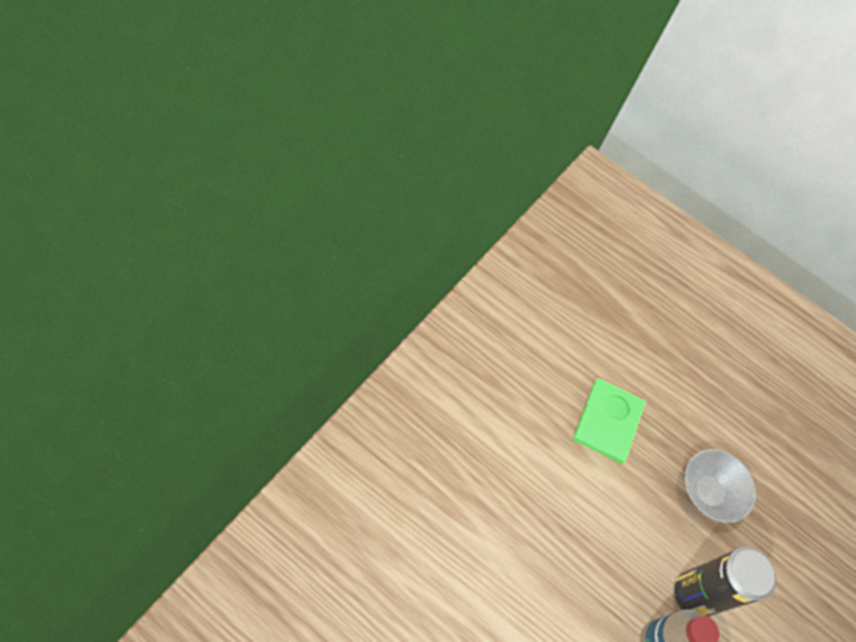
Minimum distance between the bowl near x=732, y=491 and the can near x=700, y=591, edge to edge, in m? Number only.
0.059
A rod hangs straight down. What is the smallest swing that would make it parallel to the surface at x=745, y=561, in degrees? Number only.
90
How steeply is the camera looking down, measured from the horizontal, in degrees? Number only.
60
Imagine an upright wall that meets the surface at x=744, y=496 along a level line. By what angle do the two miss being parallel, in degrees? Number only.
45
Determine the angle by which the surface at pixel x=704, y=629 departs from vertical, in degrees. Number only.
90
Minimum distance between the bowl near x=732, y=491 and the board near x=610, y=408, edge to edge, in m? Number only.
0.070
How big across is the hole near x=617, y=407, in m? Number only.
0.034
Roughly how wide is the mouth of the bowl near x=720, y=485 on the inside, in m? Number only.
0.087
